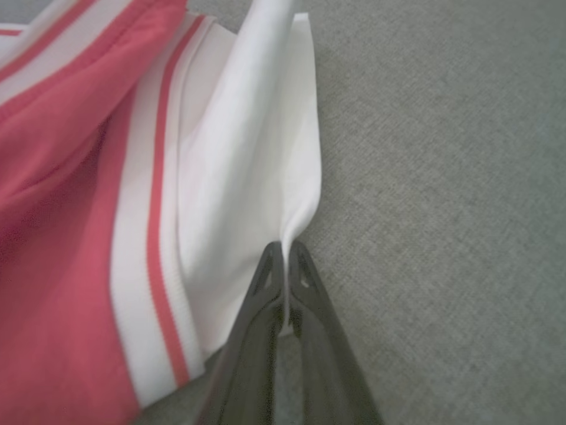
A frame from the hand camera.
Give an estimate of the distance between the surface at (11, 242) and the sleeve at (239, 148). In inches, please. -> 3.2 inches
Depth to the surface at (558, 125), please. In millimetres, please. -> 145 millimetres
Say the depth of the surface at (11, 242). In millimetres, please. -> 91 millimetres
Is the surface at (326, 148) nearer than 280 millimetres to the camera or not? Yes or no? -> yes
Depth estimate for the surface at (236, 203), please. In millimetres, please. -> 99 millimetres
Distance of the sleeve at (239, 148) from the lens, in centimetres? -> 10.0 centimetres
